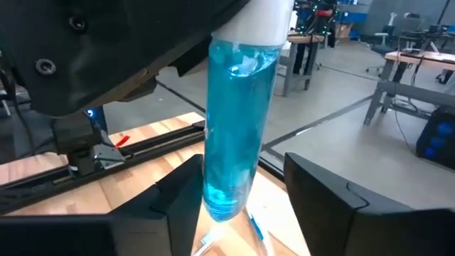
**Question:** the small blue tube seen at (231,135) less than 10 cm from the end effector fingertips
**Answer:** Yes

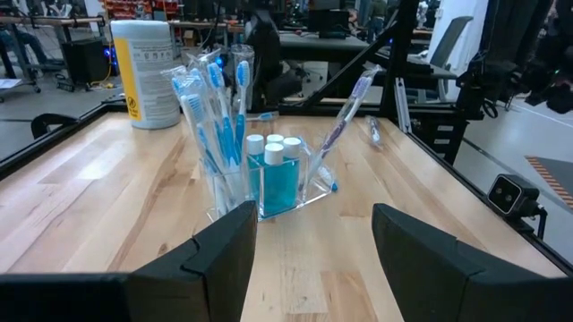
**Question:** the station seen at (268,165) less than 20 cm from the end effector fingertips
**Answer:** No

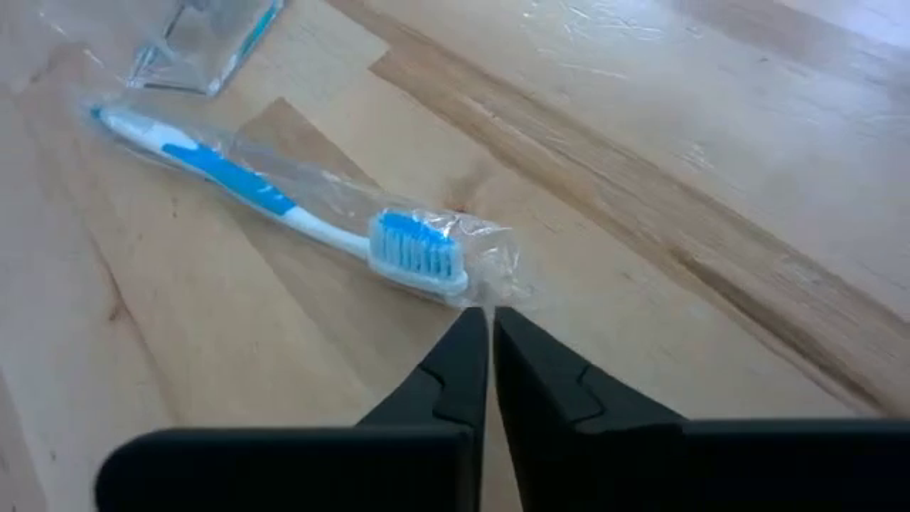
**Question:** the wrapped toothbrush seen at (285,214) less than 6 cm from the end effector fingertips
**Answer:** No

